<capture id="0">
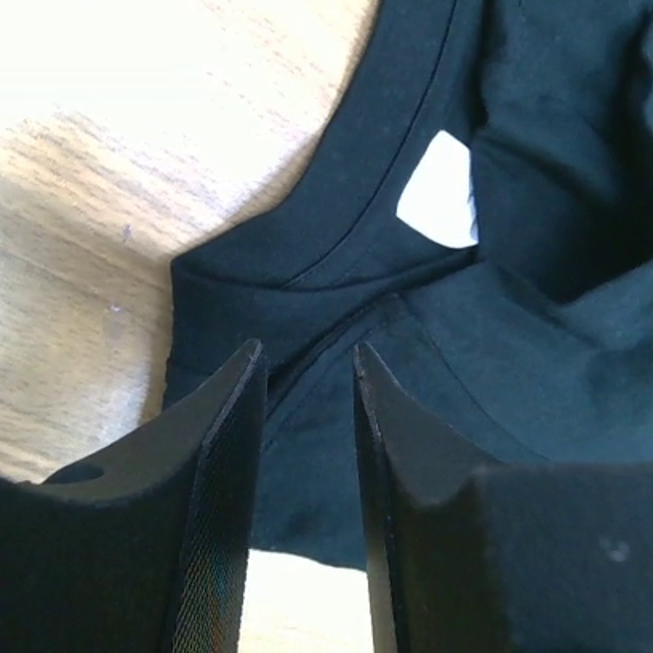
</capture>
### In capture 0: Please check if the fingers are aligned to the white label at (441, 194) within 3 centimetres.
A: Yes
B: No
B

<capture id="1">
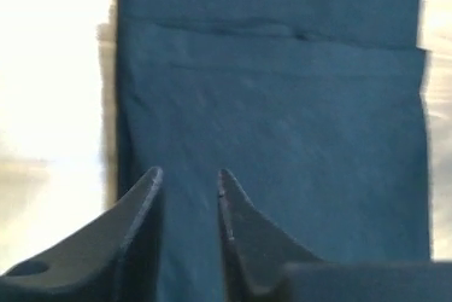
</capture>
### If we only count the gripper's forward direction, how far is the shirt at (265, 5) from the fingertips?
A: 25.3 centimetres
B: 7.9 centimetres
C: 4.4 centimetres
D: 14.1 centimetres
D

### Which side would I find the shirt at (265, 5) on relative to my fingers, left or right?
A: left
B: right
B

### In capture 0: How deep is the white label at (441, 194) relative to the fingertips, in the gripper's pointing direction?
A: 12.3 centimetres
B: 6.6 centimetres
B

